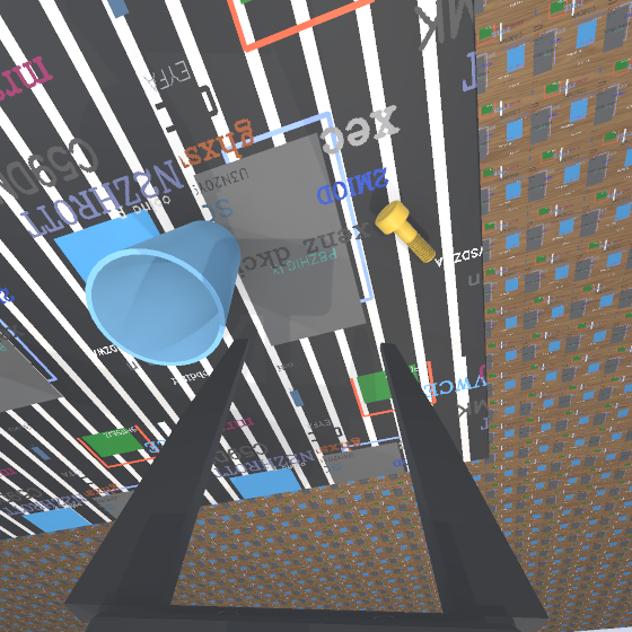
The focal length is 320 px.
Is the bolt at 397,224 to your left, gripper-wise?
no
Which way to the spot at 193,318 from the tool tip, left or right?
left
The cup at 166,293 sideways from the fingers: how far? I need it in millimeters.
left 109 millimeters
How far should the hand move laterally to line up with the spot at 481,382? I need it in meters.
right 0.169 meters
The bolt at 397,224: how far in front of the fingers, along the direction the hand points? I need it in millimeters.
73 millimeters
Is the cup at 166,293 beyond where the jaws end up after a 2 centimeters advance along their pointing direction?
yes
